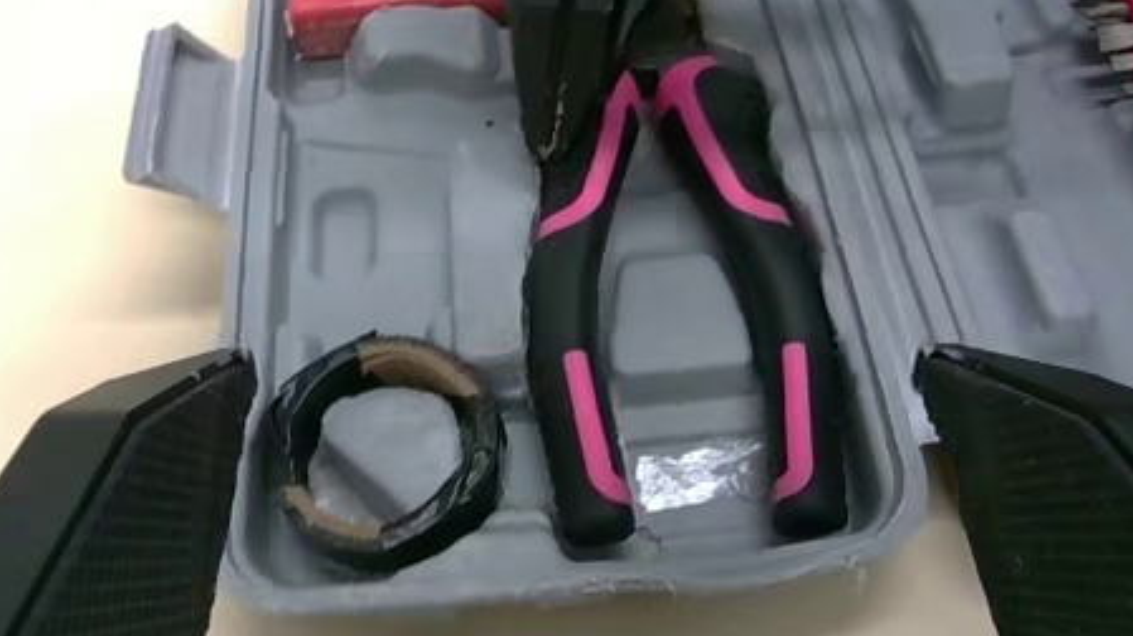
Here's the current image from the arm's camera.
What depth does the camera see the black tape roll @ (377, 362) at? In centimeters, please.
18.8

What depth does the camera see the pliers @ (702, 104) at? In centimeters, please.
20.5

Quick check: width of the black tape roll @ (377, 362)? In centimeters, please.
4.2

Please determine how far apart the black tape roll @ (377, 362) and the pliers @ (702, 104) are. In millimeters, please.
85

